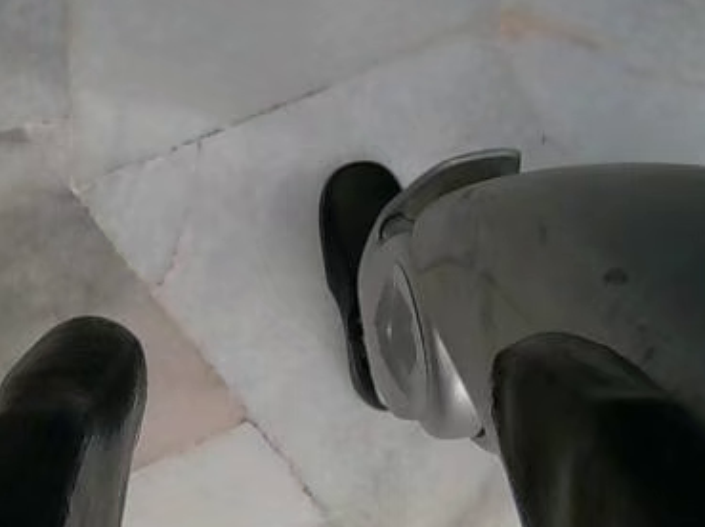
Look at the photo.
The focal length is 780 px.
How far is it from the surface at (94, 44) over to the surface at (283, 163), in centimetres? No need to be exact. About 16 centimetres.
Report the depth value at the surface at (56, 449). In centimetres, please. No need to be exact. I'd say 6 centimetres.
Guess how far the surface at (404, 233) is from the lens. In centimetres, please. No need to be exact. I'd estimate 35 centimetres.
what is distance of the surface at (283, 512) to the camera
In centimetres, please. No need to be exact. Estimated at 61 centimetres.
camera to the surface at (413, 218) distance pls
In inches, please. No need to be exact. It's 13 inches away.
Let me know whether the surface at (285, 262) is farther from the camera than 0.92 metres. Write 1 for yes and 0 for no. 0
